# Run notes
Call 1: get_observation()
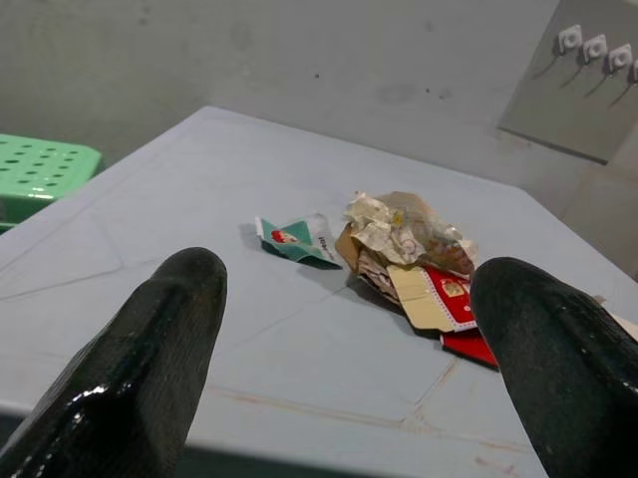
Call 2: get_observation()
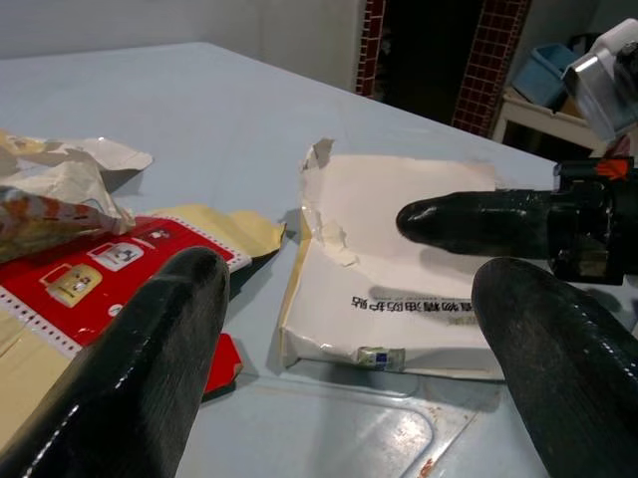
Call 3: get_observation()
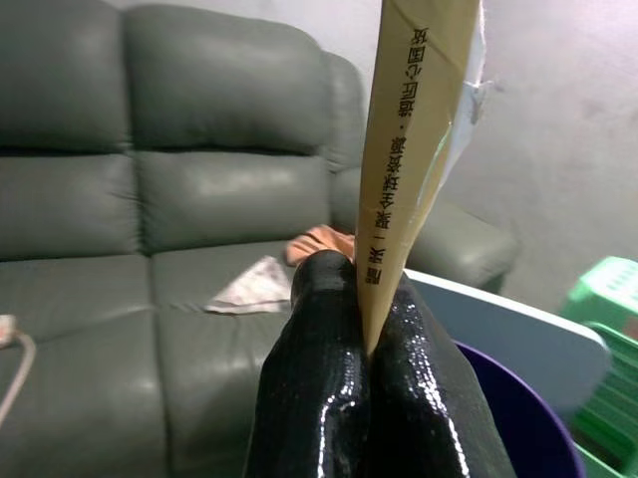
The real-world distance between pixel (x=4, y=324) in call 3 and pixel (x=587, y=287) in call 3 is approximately 40.8 in.
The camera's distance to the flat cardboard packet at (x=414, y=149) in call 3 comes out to 2.3 in.
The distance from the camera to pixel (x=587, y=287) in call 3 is 29.7 in.
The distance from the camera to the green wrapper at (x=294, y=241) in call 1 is 15.1 in.
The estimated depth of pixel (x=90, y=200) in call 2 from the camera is 7.2 in.
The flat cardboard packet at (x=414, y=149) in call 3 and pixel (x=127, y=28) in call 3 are 42.0 in apart.
